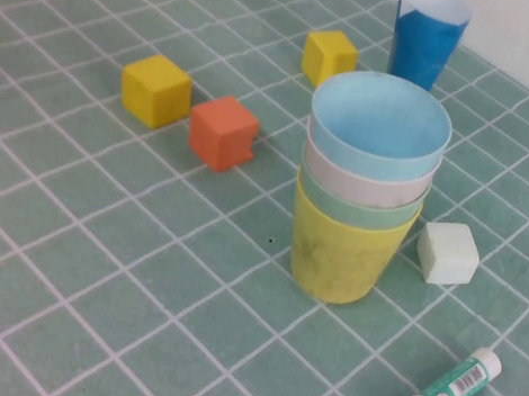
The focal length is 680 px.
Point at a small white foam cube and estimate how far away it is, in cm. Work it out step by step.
Location: (449, 252)
Edge pixels: (447, 223), (447, 285)
Apparent size = 285 - 223 = 62 px
Real size: about 4.7 cm
Distance = focal length * real size / apparent size = 680 * 4.7 / 62 = 51.5 cm
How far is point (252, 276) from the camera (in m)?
0.48
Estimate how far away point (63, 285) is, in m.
0.44
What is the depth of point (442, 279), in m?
0.51
